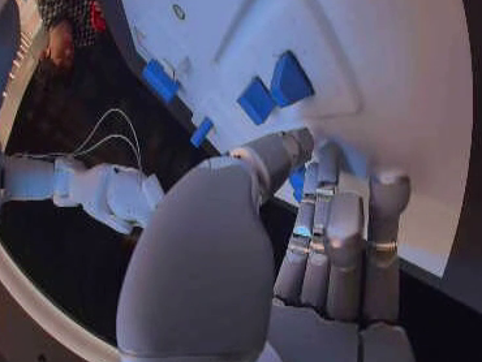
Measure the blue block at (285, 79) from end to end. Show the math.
Physical size ≈ 1.8 cm
Opposite edges: (277, 63), (296, 100)
Apparent size = sqrt((296 - 277)^2 + (100 - 63)^2) = 42 px
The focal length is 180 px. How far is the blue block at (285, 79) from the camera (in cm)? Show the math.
Distance = focal length * physical size / apparent size = 180 * 1.8 / 42 = 7.7 cm
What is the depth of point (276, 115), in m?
0.127
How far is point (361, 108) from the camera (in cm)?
7.8
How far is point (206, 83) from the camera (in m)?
0.178
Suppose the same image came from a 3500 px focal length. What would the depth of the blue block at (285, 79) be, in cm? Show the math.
Distance = focal length * physical size / apparent size = 3500 * 1.8 / 42 = 150.0 cm
